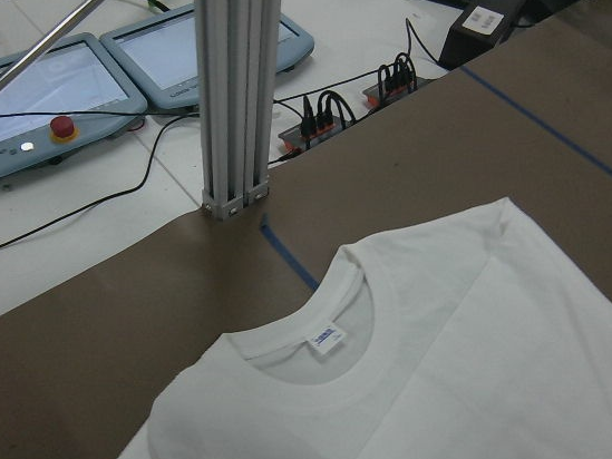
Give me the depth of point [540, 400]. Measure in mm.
~449 millimeters.
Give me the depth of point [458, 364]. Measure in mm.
~464 millimeters.
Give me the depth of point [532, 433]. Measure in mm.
~430 millimeters.
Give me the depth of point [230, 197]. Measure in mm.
~529 millimeters.
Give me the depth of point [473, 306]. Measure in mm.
~504 millimeters.
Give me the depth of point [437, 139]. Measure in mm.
~652 millimeters.
